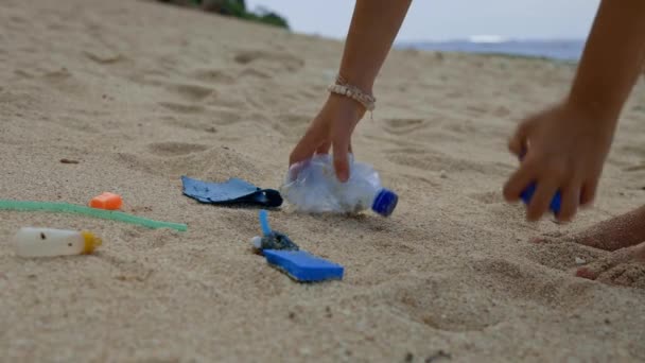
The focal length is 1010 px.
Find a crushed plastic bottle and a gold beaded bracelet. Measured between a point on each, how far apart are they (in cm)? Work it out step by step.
Crushed plastic bottle: pixel (333, 192), depth: about 133.7 cm
Gold beaded bracelet: pixel (353, 93), depth: about 128.1 cm
Difference across the image: about 12.8 cm
Depth difference = 133.7 - 128.1 = 5.6 cm
Distance = sqrt(difference across the image^2 + depth difference^2) = sqrt(12.8^2 + 5.6^2) = 14.0 cm
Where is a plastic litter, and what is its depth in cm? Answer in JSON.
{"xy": [54, 242], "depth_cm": 105.1}
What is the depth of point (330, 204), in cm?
133.0
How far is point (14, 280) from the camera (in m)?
1.000
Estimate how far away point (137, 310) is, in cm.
97.4
